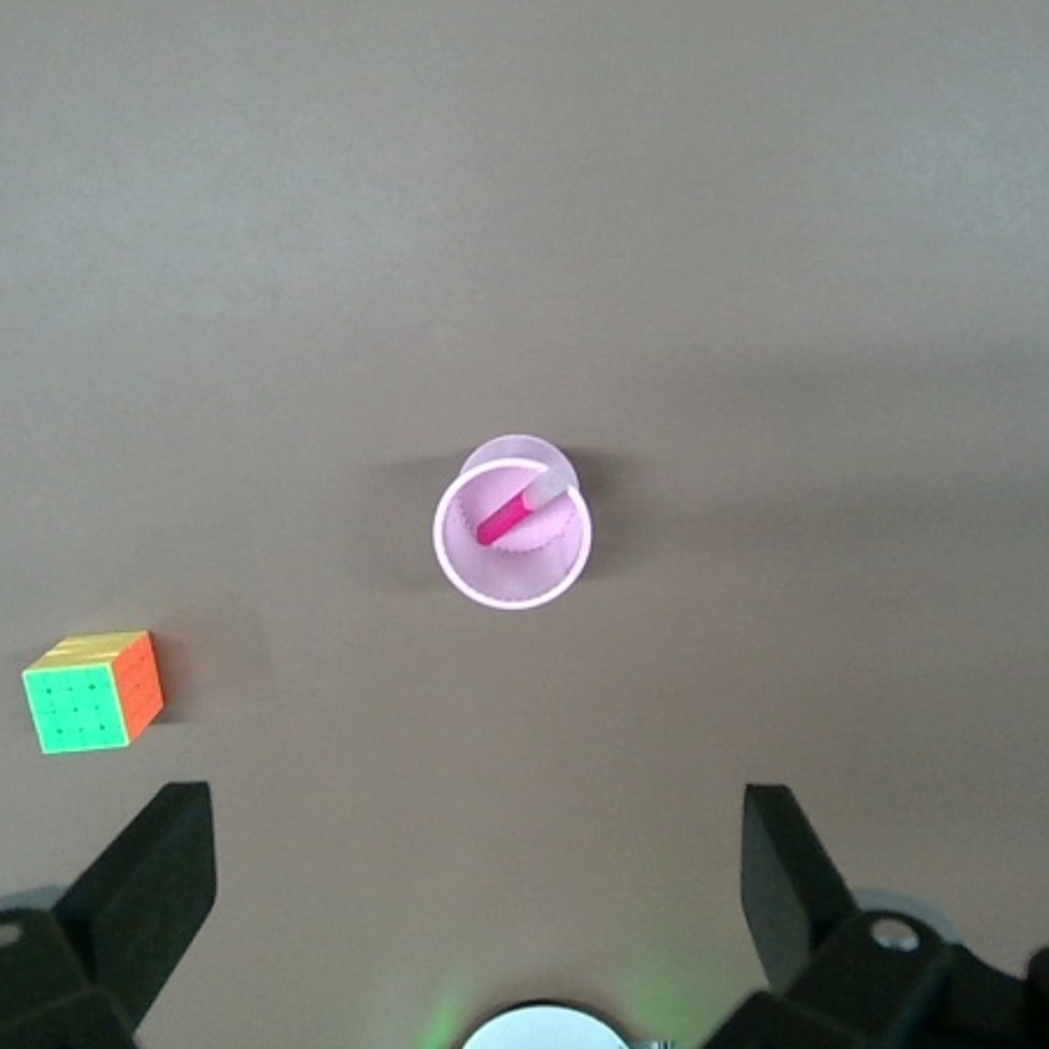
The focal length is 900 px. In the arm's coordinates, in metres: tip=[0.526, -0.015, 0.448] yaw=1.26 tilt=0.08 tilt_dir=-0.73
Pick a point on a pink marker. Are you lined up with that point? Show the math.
Pink marker: pixel (554, 484)
Where the gripper would land: (540, 507)
Gap right in the picture ≈ 0.009 m
Gap up in the picture ≈ 0.014 m
Picture right, in the arm's axes = (cos(yaw), sin(yaw)) = (cos(1.26), sin(1.26)) = (0.306, 0.952)
Picture up, in the arm's axes = (-sin(yaw), cos(yaw)) = (-0.952, 0.306)
Move = gap right * picture right + gap up * picture up = 0.009 * (0.306, 0.952) + 0.014 * (-0.952, 0.306) = (-0.011, 0.013) m
Goal = tip + move = (0.526, -0.015) + (-0.011, 0.013) = (0.515, -0.002) m
Length of the move = sqrt((-0.011)^2 + 0.013^2) = 0.017 m
Lined up (within 0.02 m)? 0.017 < 0.02, so yes
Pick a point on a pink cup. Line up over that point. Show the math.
Pink cup: pixel (517, 573)
Where the gripper would land: (540, 507)
Gap right in the picture ≈ -0.017 m
Gap up in the picture ≈ -0.053 m
Picture right, in the arm's axes = (cos(yaw), sin(yaw)) = (cos(1.26), sin(1.26)) = (0.306, 0.952)
Picture up, in the arm's axes = (-sin(yaw), cos(yaw)) = (-0.952, 0.306)
Move = gap right * picture right + gap up * picture up = -0.017 * (0.306, 0.952) + (-0.053) * (-0.952, 0.306) = (0.045, -0.032) m
Goal = tip + move = (0.526, -0.015) + (0.045, -0.032) = (0.571, -0.047) m
Length of the move = sqrt(0.045^2 + (-0.032)^2) = 0.055 m
Already lined up (within 0.02 m)? 0.055 >= 0.02, so no
